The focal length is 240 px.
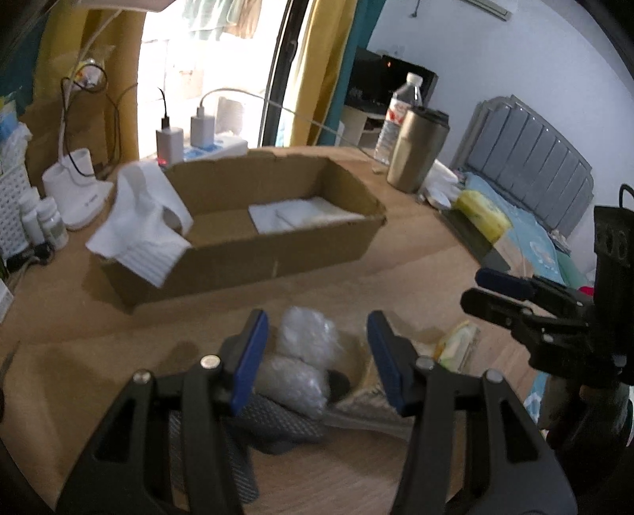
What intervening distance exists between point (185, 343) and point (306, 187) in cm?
23.6

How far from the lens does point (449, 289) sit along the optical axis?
0.897 feet

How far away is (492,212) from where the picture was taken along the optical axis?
37.3 cm

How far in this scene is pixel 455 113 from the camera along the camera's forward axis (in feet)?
5.023

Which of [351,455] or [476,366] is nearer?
[351,455]

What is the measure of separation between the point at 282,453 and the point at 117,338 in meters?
0.158

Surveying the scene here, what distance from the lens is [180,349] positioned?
0.158 metres

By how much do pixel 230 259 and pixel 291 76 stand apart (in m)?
1.207

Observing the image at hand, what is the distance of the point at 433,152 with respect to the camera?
0.366m

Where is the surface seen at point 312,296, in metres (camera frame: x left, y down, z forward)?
(0.003, 0.037, 0.226)

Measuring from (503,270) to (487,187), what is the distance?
153.0 cm

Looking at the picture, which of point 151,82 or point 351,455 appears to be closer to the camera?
point 351,455

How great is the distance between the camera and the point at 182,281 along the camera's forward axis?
0.172 metres

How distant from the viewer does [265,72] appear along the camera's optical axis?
1224mm

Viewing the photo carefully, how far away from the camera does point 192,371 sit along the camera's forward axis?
69 millimetres

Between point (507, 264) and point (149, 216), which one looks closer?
point (149, 216)

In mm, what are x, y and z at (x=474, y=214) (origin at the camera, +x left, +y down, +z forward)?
(-307, -81, 391)

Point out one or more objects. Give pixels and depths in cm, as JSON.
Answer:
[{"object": "power strip", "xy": [212, 150], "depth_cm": 34.5}, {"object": "white sock", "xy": [139, 226], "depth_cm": 14.6}, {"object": "cardboard box", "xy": [254, 246], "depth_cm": 17.4}, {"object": "grey knitted sock", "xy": [270, 420], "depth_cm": 12.1}]
